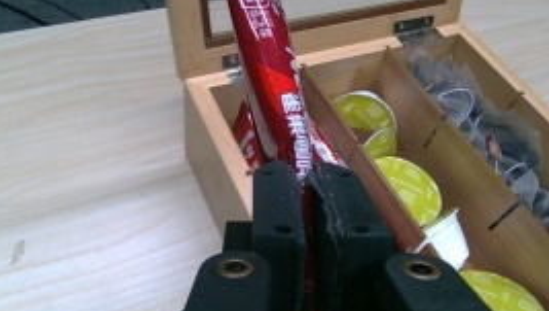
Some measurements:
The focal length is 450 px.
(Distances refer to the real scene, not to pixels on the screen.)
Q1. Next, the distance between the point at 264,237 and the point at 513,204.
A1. Roughly 230 millimetres.

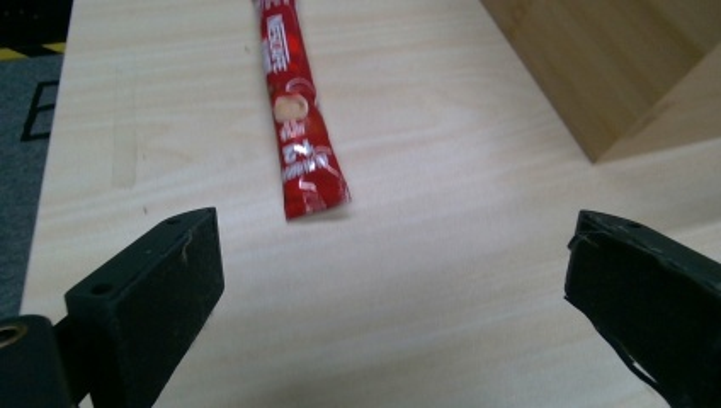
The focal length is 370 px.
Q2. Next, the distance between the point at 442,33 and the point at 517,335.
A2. Roughly 165 millimetres.

